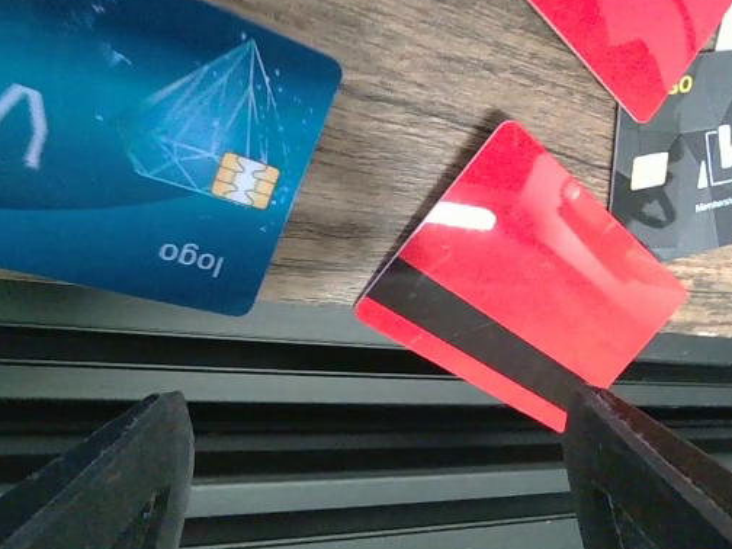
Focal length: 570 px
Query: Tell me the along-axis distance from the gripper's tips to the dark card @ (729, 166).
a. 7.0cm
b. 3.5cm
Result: a
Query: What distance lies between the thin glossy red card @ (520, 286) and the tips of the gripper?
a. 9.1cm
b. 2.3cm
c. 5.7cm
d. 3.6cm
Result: c
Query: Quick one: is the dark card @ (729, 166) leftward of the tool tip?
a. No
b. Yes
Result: a
